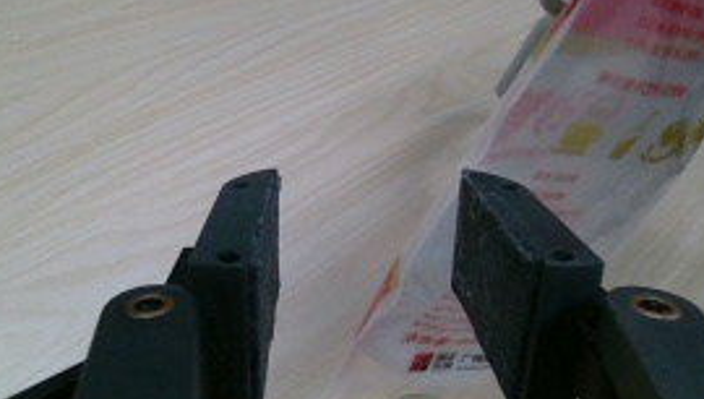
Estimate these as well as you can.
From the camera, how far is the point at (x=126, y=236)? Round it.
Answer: Approx. 27 centimeters
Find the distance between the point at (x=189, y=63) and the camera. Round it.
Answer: Approx. 37 centimeters
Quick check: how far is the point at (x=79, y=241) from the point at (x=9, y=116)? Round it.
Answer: Approx. 9 centimeters
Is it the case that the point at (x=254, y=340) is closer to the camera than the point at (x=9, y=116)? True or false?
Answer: True
